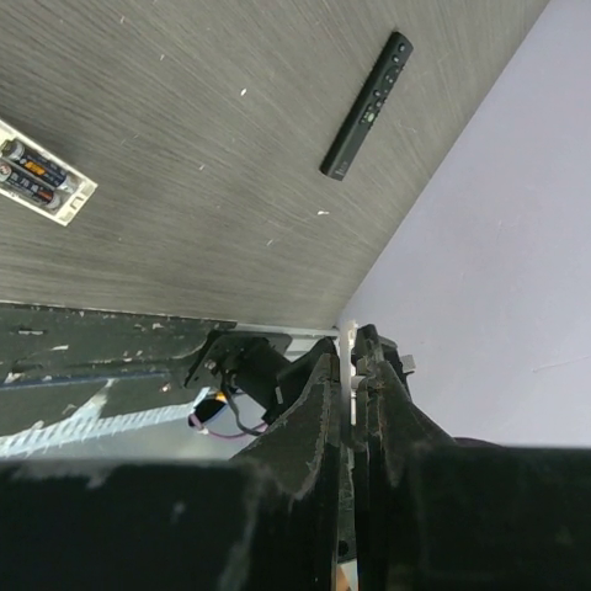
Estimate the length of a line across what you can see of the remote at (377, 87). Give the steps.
Physical size ≈ 15.1 cm
Edge pixels: (329, 177), (405, 37)
Apparent size = √((405 - 329)² + (177 - 37)²) = 159 px
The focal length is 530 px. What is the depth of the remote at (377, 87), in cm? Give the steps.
Depth = focal length × physical size / apparent size = 530 × 15.1 / 159 = 50.3 cm
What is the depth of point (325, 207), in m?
0.607
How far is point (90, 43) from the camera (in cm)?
26.6
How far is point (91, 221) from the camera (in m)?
0.334
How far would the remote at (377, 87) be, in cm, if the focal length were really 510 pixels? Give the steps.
Depth = focal length × physical size / apparent size = 510 × 15.1 / 159 = 48.4 cm
